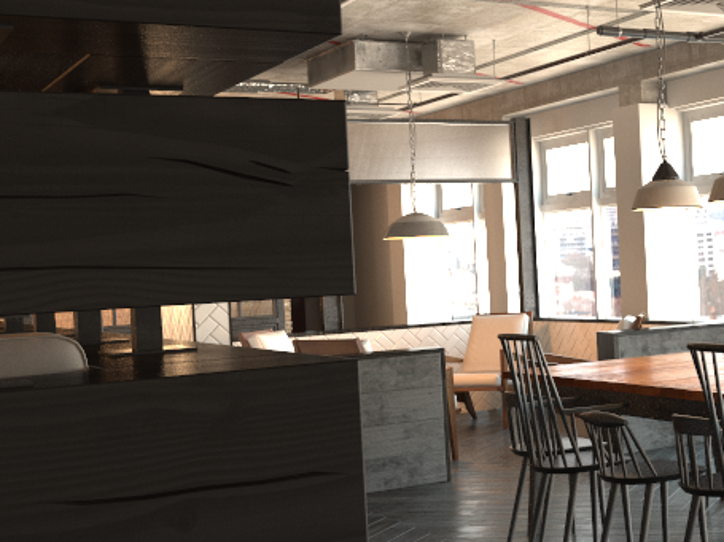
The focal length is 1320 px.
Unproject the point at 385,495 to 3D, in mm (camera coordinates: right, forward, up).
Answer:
(161, 8103, -1319)

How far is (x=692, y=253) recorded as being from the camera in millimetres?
11577

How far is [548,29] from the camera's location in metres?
10.2

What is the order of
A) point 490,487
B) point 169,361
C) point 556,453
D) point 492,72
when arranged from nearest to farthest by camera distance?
point 169,361 < point 556,453 < point 490,487 < point 492,72

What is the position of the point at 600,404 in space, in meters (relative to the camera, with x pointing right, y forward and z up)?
(1.04, 5.91, -0.60)

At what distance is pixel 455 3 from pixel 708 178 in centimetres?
327

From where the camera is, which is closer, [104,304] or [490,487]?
[104,304]

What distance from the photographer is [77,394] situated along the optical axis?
1937mm

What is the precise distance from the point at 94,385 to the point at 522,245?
11.5 metres

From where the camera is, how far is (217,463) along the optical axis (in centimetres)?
199

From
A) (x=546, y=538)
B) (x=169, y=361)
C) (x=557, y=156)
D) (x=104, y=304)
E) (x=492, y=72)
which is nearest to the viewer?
(x=104, y=304)

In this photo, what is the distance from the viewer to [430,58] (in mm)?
10469

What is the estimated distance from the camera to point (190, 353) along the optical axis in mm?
2531

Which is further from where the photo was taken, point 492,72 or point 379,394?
point 492,72

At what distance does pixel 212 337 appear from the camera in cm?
916

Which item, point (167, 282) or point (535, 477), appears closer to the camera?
point (167, 282)

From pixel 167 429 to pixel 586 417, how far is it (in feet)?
11.5

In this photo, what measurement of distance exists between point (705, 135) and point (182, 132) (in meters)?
9.92

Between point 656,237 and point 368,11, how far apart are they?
136 inches

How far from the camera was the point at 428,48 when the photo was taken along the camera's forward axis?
10.5 m

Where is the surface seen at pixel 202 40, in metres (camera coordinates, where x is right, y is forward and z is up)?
(-0.22, 2.11, 0.34)

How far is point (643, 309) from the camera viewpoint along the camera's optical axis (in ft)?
37.7

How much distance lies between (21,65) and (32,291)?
108 centimetres
